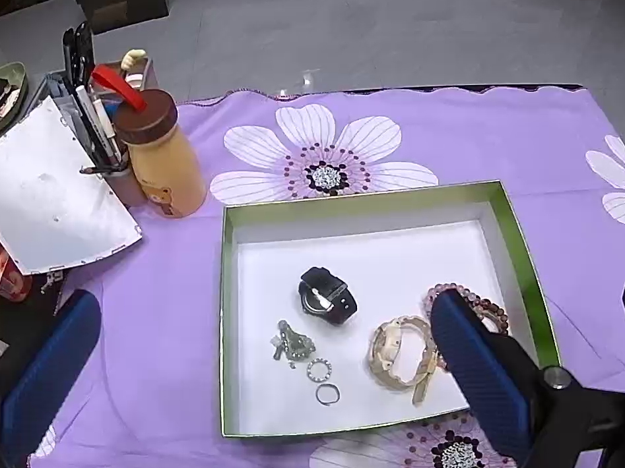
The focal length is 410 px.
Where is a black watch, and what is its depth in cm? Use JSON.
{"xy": [327, 296], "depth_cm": 31.6}
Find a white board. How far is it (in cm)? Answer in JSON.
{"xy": [47, 194], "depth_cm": 40.6}
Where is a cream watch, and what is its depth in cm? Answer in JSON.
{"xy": [396, 355], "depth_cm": 33.3}
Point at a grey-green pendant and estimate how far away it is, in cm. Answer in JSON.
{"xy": [291, 342], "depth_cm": 34.7}
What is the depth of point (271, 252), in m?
0.415
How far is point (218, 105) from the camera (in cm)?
55.0
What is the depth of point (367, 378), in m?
0.325
